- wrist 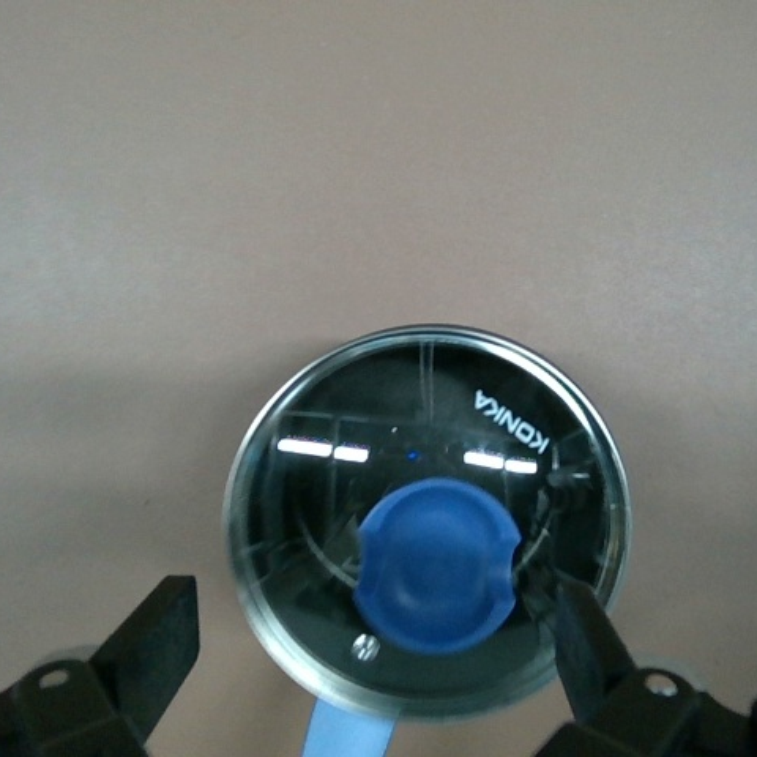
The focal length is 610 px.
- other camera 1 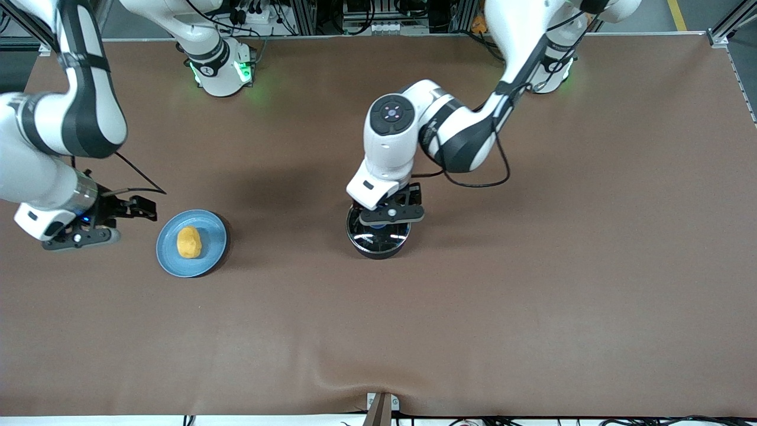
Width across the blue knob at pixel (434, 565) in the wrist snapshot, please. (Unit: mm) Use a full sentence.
To grasp the blue knob at pixel (434, 565) in the wrist snapshot, the gripper must open about 62 millimeters.
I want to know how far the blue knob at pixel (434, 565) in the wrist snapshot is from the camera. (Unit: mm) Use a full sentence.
By my estimate, the blue knob at pixel (434, 565) in the wrist snapshot is 215 millimeters from the camera.
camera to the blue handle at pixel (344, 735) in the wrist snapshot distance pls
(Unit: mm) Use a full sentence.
Measured from the camera, the blue handle at pixel (344, 735) in the wrist snapshot is 270 millimeters away.
